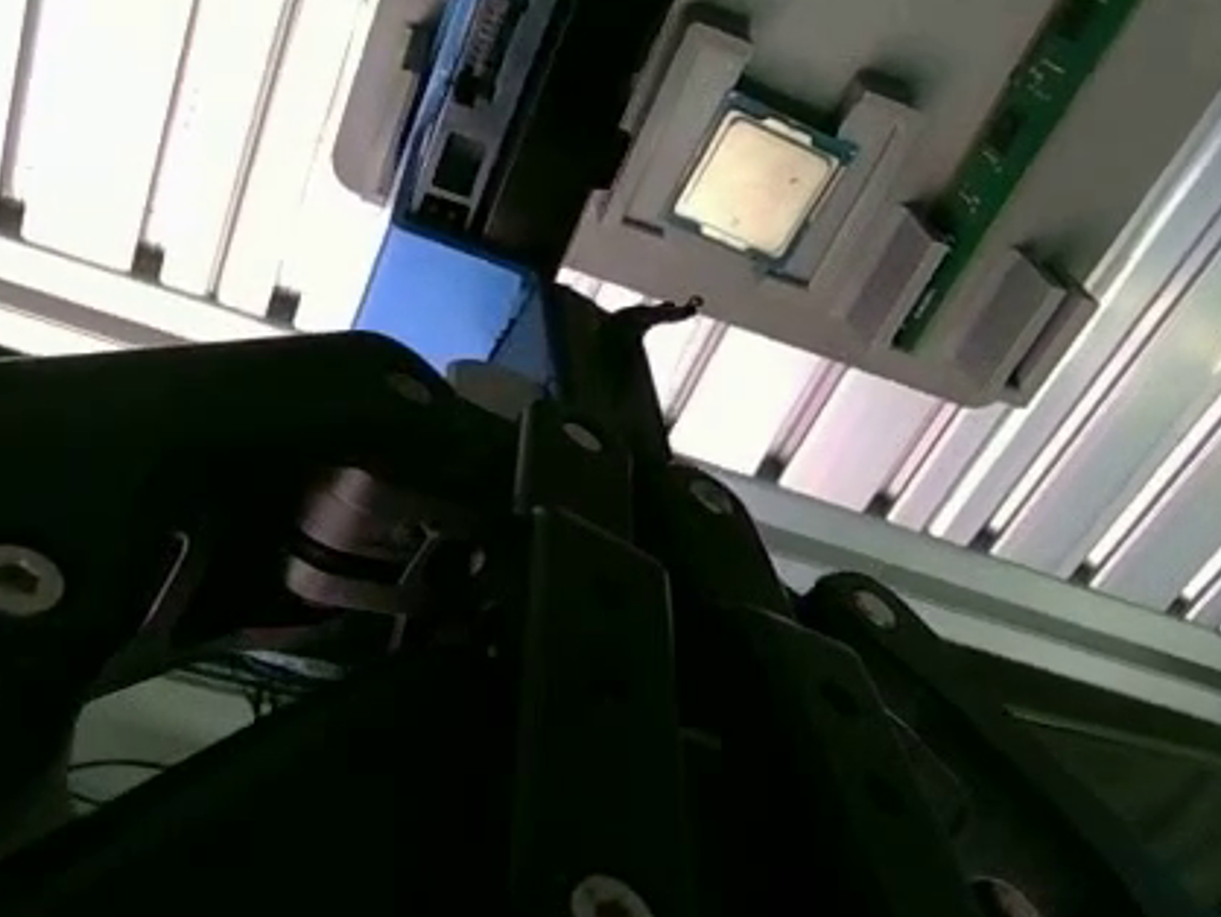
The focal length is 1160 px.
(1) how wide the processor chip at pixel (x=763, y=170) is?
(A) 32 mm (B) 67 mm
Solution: (A)
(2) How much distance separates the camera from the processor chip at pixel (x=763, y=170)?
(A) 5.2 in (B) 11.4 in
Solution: (B)
